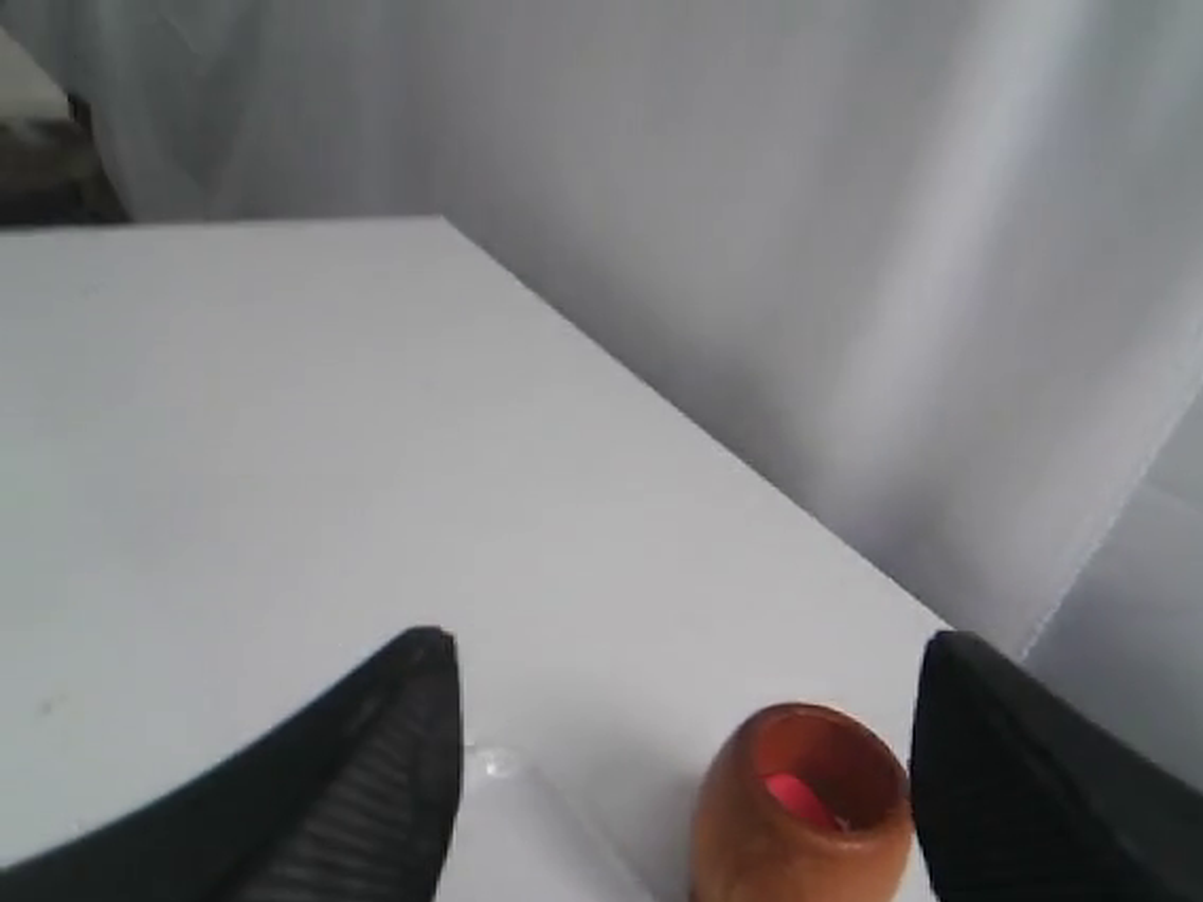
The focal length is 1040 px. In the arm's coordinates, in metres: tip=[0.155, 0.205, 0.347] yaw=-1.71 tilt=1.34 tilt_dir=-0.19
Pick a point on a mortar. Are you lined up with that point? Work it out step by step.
Mortar: pixel (803, 850)
Going straight down, the gripper lands: below the image
Error right in the image ≈ 0.121 m
Error up in the image ≈ 0.204 m
Image right, in the arm's axes = (cos(yaw), sin(yaw)) = (cos(-1.71), sin(-1.71)) = (-0.139, -0.990)
Image up, in the arm's axes = (-sin(yaw), cos(yaw)) = (0.990, -0.139)
Move = error right * image right + error up * image up = 0.121 * (-0.139, -0.990) + 0.204 * (0.990, -0.139) = (0.185, -0.148) m
Goal = tip + move = (0.155, 0.205) + (0.185, -0.148) = (0.340, 0.057) m
Length of the move = sqrt(0.185^2 + (-0.148)^2) = 0.237 m
Lined up (within 0.02 m)? 0.237 >= 0.02, so no
